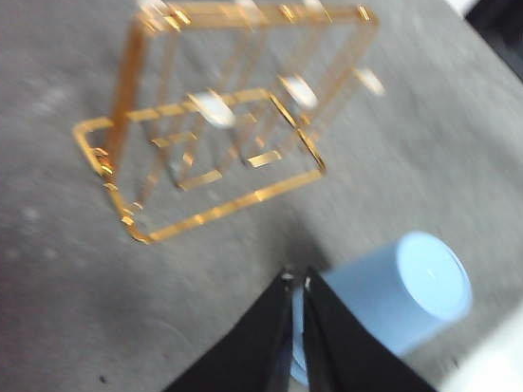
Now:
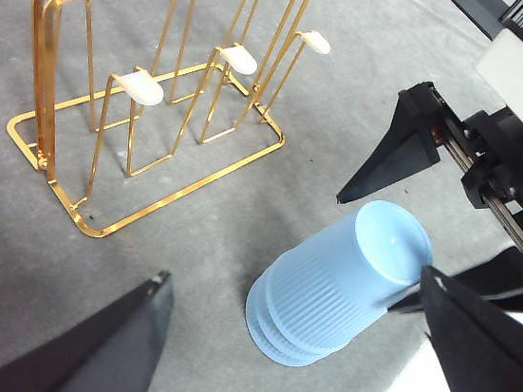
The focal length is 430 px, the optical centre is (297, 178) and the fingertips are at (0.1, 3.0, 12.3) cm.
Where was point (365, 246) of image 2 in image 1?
[406, 277]
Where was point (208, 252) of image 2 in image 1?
[244, 267]
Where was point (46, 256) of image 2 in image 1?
[96, 255]
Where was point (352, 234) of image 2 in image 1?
[393, 263]
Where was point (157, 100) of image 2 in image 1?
[227, 120]
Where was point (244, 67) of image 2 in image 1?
[305, 99]
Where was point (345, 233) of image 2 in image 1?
[385, 262]
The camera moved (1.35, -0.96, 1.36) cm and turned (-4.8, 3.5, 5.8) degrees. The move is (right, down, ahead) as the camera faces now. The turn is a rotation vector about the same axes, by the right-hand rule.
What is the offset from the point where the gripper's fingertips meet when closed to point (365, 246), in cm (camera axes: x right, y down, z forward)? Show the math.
Same point in image 1: (406, 277)
Lens distortion: small
With the camera's turn undone = (406, 277) rotated by (4.8, -3.5, -5.8) degrees = (384, 229)
Shift in x = 384 - 365 = 19 px
Pixels from centre = 384 - 297 = 87 px
Depth = (focal length * move right - pixels from centre * move ahead) / shift = (430 * 1.35 - 87 * 1.36) / 19 = (580.5 - 118.32) / 19 = 462.18 / 19 = 24.3 cm
Right of the camera = (x - centre x) * depth / focal length = (365 - 297) * 24.3 / 430 = 3.8 cm
Down from the camera = (y - centre y) * depth / focal length = (246 - 178) * 24.3 / 430 = 3.8 cm
From the fingertips = (right, down, depth) - fingertips = (3.8, 3.8, 24.3) - (0.1, 3.0, 12.3) = (3.7, 0.8, 12.0) cm
Would closing now pinch that exact spot? no
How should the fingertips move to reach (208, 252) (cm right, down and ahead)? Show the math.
Same point in image 1: (244, 267)
Lens distortion: small
With the camera's turn undone = (244, 267) rotated by (4.8, -3.5, -5.8) degrees = (226, 237)
Shift in x = 226 - 208 = 18 px
Pixels from centre = 226 - 297 = -71 px
Depth = (focal length * move right - pixels from centre * move ahead) / shift = (430 * 1.35 - (-71) * 1.36) / 18 = (580.5 - (-96.56)) / 18 = 677.06 / 18 = 37.6 cm
Right of the camera = (x - centre x) * depth / focal length = (208 - 297) * 37.6 / 430 = -7.8 cm
Down from the camera = (y - centre y) * depth / focal length = (252 - 178) * 37.6 / 430 = 6.5 cm
From the fingertips = (right, down, depth) - fingertips = (-7.8, 6.5, 37.6) - (0.1, 3.0, 12.3) = (-7.9, 3.5, 25.3) cm
Would closing now pinch that exact spot? no
